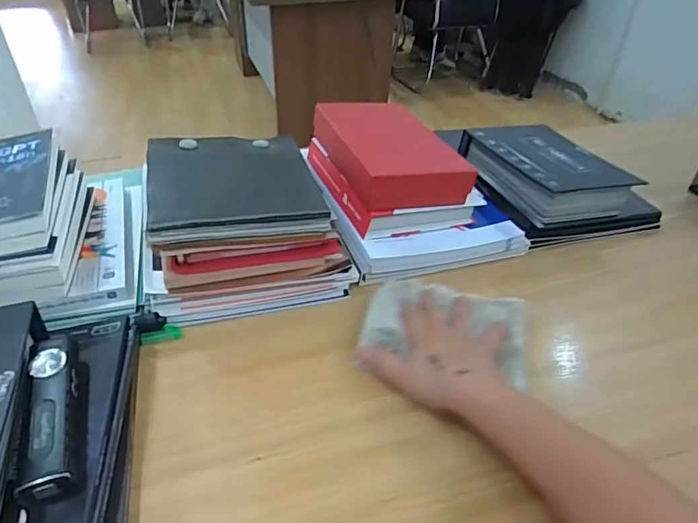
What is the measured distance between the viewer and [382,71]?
227.9cm

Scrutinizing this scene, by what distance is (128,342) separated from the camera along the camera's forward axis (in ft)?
1.50

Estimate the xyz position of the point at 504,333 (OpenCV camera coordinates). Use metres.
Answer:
(0.157, 0.073, 0.518)

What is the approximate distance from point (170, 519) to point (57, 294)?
0.822ft

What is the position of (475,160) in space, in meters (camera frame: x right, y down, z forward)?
(0.182, -0.147, 0.735)

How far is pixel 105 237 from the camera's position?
567mm

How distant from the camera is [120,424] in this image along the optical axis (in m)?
0.40

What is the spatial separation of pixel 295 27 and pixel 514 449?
207.8cm

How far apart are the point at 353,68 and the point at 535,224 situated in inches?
72.06

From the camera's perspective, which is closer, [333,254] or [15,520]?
[15,520]

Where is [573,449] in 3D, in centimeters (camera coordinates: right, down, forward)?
(15.3, 12.9, 35.4)

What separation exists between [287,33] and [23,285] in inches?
75.33

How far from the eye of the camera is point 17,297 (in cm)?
46.7

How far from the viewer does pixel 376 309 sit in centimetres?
53.8

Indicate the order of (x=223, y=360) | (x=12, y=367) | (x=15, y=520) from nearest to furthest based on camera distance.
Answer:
(x=15, y=520), (x=12, y=367), (x=223, y=360)

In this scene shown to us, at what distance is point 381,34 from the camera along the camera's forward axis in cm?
216.8

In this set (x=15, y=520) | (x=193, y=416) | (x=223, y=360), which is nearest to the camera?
(x=15, y=520)

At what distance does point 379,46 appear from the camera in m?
2.21

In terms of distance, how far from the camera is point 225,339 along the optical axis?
0.52 metres

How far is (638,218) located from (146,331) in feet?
2.06

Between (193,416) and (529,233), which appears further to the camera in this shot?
(529,233)

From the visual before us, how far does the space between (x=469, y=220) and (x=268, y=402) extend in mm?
341

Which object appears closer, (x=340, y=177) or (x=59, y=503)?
(x=59, y=503)
